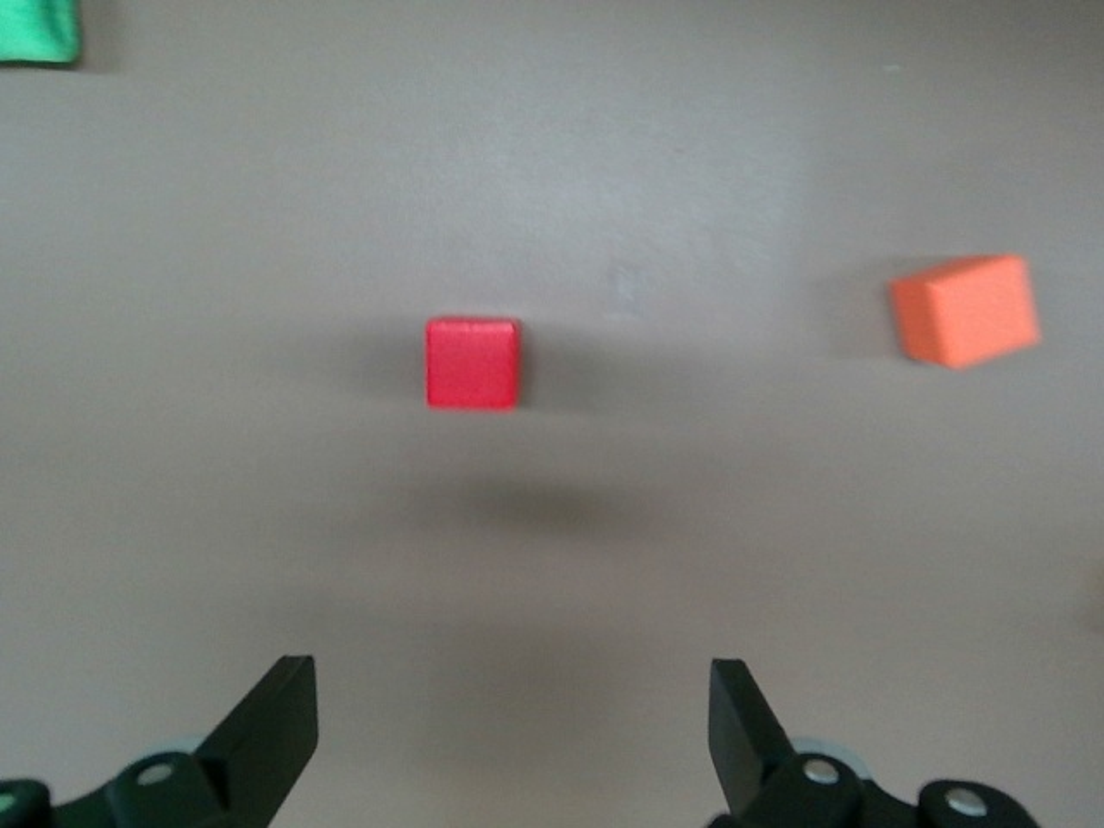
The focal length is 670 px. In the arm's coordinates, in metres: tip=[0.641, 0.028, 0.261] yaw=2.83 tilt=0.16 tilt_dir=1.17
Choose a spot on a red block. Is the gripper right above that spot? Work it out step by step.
Red block: pixel (473, 354)
Spot straight below the gripper: (546, 415)
Error right in the image ≈ -0.038 m
Error up in the image ≈ 0.047 m
Image right, in the arm's axes = (cos(yaw), sin(yaw)) = (cos(2.83), sin(2.83)) = (-0.952, 0.307)
Image up, in the arm's axes = (-sin(yaw), cos(yaw)) = (-0.307, -0.952)
Move = error right · image right + error up · image up = -0.038 · (-0.952, 0.307) + 0.047 · (-0.307, -0.952) = (0.022, -0.056) m
Goal = tip + move = (0.641, 0.028) + (0.022, -0.056) = (0.663, -0.028) m
Distance to move = √(0.022² + (-0.056)²) = 0.060 m
Lined up (within 0.02 m)? 0.060 ≥ 0.02, so no
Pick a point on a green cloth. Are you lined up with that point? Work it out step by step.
Green cloth: pixel (40, 30)
Spot straight below the gripper: (546, 415)
Error right in the image ≈ -0.265 m
Error up in the image ≈ 0.220 m
Image right, in the arm's axes = (cos(yaw), sin(yaw)) = (cos(2.83), sin(2.83)) = (-0.952, 0.307)
Image up, in the arm's axes = (-sin(yaw), cos(yaw)) = (-0.307, -0.952)
Move = error right · image right + error up · image up = -0.265 · (-0.952, 0.307) + 0.220 · (-0.307, -0.952) = (0.185, -0.291) m
Goal = tip + move = (0.641, 0.028) + (0.185, -0.291) = (0.826, -0.263) m
Distance to move = √(0.185² + (-0.291)²) = 0.345 m
Lined up (within 0.02 m)? 0.345 ≥ 0.02, so no
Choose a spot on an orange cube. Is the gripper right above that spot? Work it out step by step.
Orange cube: pixel (963, 311)
Spot straight below the gripper: (546, 415)
Error right in the image ≈ 0.230 m
Error up in the image ≈ 0.066 m
Image right, in the arm's axes = (cos(yaw), sin(yaw)) = (cos(2.83), sin(2.83)) = (-0.952, 0.307)
Image up, in the arm's axes = (-sin(yaw), cos(yaw)) = (-0.307, -0.952)
Move = error right · image right + error up · image up = 0.230 · (-0.952, 0.307) + 0.066 · (-0.307, -0.952) = (-0.239, 0.008) m
Goal = tip + move = (0.641, 0.028) + (-0.239, 0.008) = (0.402, 0.036) m
Distance to move = √((-0.239)² + 0.008²) = 0.239 m
Lined up (within 0.02 m)? 0.239 ≥ 0.02, so no
